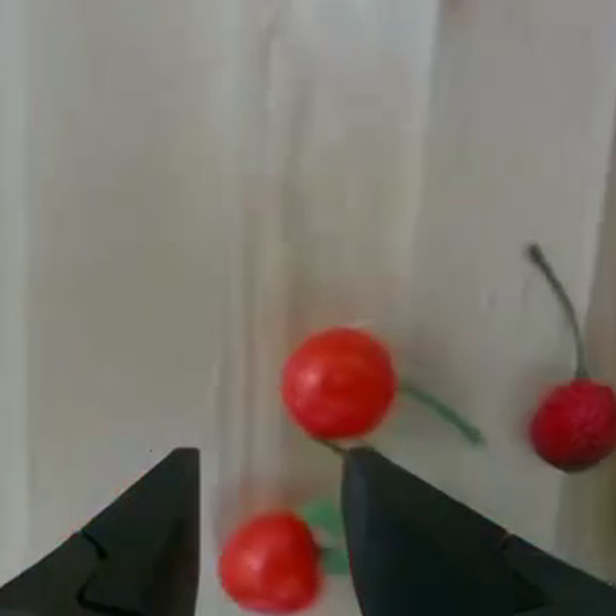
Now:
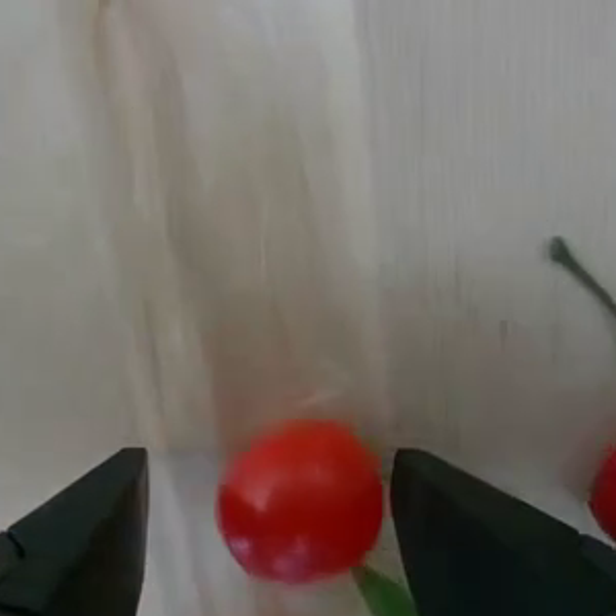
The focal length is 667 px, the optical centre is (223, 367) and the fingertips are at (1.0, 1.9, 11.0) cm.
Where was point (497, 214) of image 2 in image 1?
[498, 222]
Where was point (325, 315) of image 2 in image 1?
[374, 270]
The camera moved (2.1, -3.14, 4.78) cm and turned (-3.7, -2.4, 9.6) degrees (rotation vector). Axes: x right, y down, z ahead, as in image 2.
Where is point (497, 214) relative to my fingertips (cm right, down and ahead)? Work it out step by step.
Match in image 1: (498, 222)
Lens distortion: small
Corrected for the turn = (498, 222) rotated by (3.7, 2.4, -9.6) degrees = (504, 125)
Shift in y = 125 - 214 = -89 px
Pixels from centre = 125 - 367 = -242 px
Depth = (focal length * move down - pixels from centre * move ahead) / shift = (667 * (-3.14) - (-242) * 4.78) / (-89) = (-2094.38 - (-1156.76)) / (-89) = -937.62 / (-89) = 10.5 cm
Right of the camera = (x - centre x) * depth / focal length = (497 - 223) * 10.5 / 667 = 4.3 cm
Down from the camera = (y - centre y) * depth / focal length = (214 - 367) * 10.5 / 667 = -2.4 cm
From the fingertips = (right, down, depth) - fingertips = (4.3, -2.4, 10.5) - (1.0, 1.9, 11.0) = (3.3, -4.3, -0.5) cm
Between the fingers? no
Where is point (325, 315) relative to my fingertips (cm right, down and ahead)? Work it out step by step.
Match in image 1: (374, 270)
Lens distortion: small
Corrected for the turn = (374, 270) rotated by (3.7, 2.4, -9.6) degrees = (383, 198)
Shift in y = 198 - 315 = -117 px
Pixels from centre = 198 - 367 = -169 px
Depth = (focal length * move down - pixels from centre * move ahead) / shift = (667 * (-3.14) - (-169) * 4.78) / (-117) = (-2094.38 - (-807.82)) / (-117) = -1286.56 / (-117) = 11.0 cm
Right of the camera = (x - centre x) * depth / focal length = (325 - 223) * 11.0 / 667 = 1.7 cm
Down from the camera = (y - centre y) * depth / focal length = (315 - 367) * 11.0 / 667 = -0.9 cm
From the fingertips = (right, down, depth) - fingertips = (1.7, -0.9, 11.0) - (1.0, 1.9, 11.0) = (0.7, -2.8, 0.0) cm
Between the fingers? no
